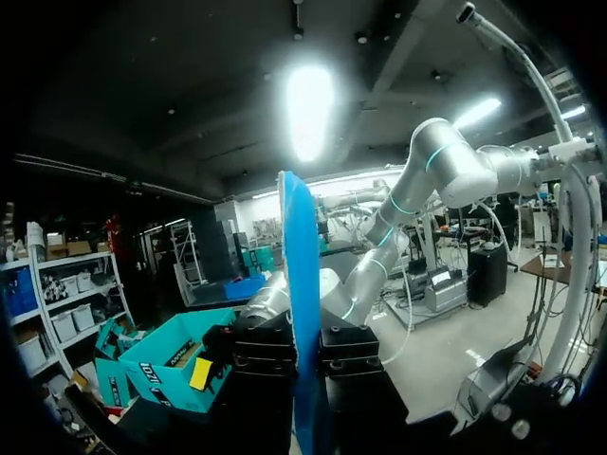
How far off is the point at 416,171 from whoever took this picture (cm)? 42.1 cm.
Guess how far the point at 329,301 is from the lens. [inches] 14.0 in.
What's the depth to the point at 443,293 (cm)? 155.3 cm.
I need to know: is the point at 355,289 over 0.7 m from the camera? No.
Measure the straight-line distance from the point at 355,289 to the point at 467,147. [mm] 426 mm.
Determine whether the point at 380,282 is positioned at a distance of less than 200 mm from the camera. No.
